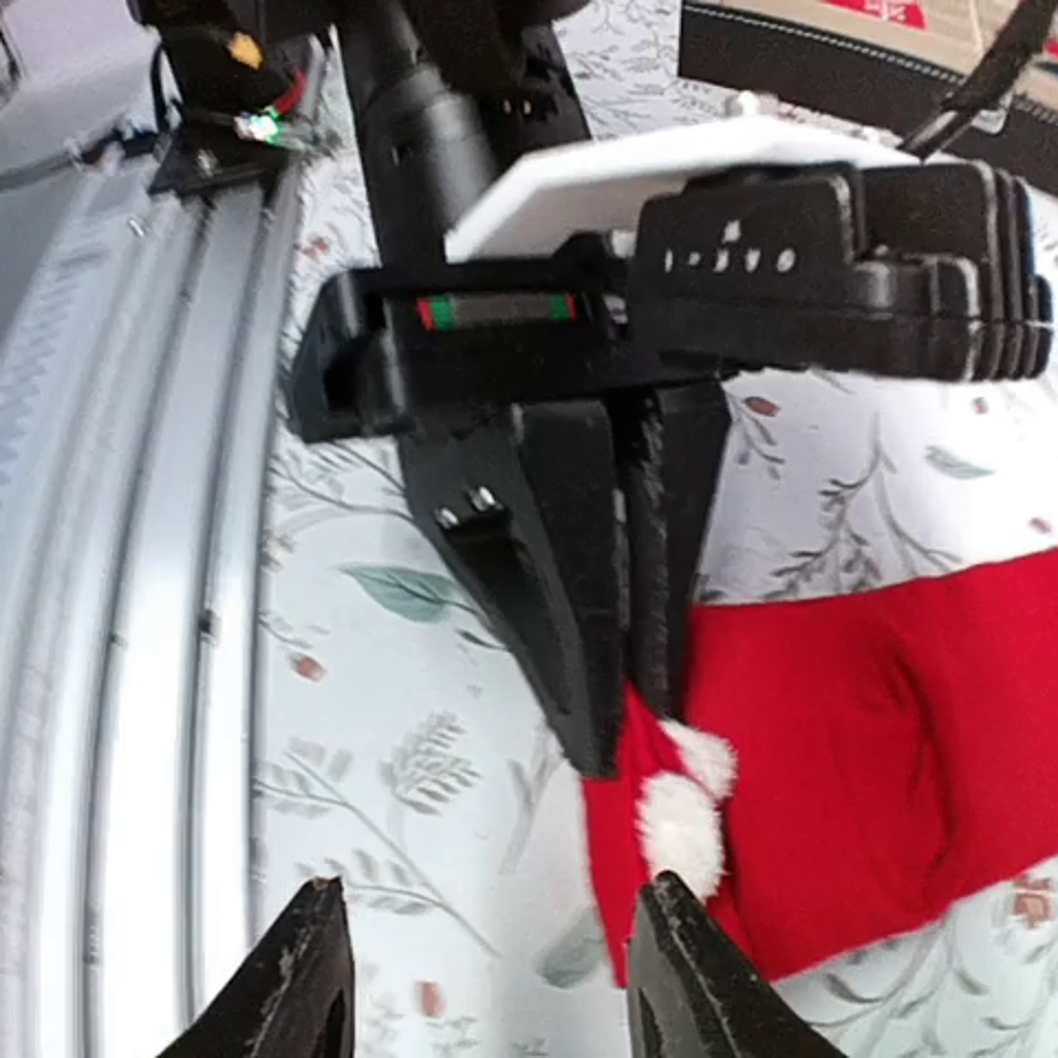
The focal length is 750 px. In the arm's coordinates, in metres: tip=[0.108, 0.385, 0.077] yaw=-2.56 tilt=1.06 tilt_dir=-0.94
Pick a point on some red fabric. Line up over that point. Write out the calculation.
Red fabric: at (942, 732)
Going straight down, the gripper lands at: (519, 938)
Offset right in the picture ≈ 0.105 m
Offset up in the picture ≈ 0.035 m
Picture right, in the arm's axes = (cos(yaw), sin(yaw)) = (cos(-2.56), sin(-2.56)) = (-0.836, -0.549)
Picture up, in the arm's axes = (-sin(yaw), cos(yaw)) = (0.549, -0.836)
Move = offset right × picture right + offset up × picture up = 0.105 × (-0.836, -0.549) + 0.035 × (0.549, -0.836) = (-0.069, -0.087) m
Target = tip + move = (0.108, 0.385) + (-0.069, -0.087) = (0.039, 0.298) m
Distance to move = √((-0.069)² + (-0.087)²) = 0.111 m
Already lined up (within 0.02 m)? 0.111 ≥ 0.02, so no
